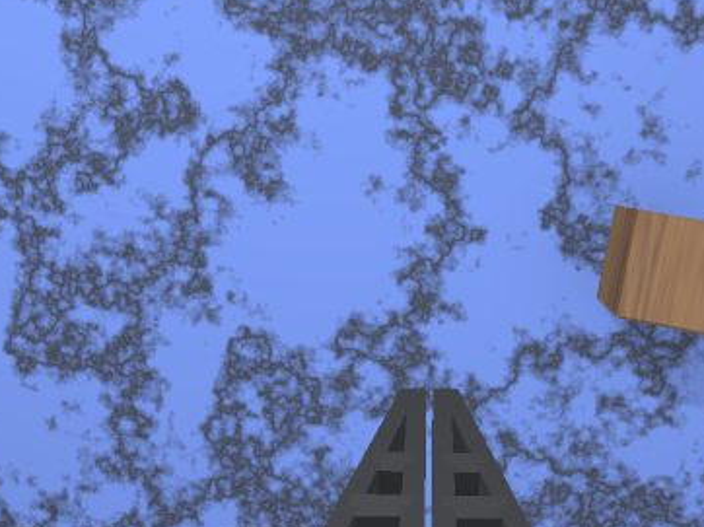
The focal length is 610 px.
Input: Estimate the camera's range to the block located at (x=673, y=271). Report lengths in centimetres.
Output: 17.6 centimetres
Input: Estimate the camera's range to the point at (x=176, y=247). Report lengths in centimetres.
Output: 24.6 centimetres
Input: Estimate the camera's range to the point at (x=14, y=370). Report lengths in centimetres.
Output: 26.8 centimetres
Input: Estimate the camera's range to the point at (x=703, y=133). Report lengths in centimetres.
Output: 19.9 centimetres
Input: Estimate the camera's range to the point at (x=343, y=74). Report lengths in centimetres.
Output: 22.3 centimetres
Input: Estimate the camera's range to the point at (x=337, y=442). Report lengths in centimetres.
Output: 24.4 centimetres
